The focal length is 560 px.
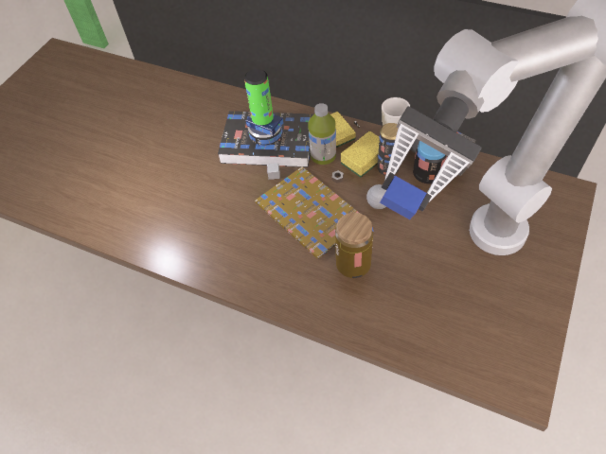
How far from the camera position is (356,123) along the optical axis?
1.467 m

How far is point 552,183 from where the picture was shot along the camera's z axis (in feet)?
4.347

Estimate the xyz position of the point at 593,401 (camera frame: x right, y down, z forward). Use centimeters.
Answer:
(88.3, 53.2, 170.8)

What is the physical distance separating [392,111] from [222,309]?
0.953 m

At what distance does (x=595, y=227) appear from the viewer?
2.065 metres

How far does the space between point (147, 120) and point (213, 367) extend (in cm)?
82.5

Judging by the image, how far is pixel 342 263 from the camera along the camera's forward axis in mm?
1172

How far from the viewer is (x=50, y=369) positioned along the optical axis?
187.3 centimetres

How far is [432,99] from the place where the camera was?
1.731m

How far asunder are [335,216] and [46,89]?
37.82 inches

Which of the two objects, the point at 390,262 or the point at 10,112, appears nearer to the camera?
the point at 390,262

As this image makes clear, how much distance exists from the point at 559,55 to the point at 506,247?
451 millimetres

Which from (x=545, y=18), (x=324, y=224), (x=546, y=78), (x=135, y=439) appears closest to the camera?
(x=324, y=224)

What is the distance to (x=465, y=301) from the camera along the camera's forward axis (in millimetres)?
1163

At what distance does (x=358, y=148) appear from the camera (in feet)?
4.509

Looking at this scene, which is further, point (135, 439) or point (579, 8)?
point (135, 439)

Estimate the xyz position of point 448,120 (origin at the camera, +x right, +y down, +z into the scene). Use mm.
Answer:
(226, -166, 872)
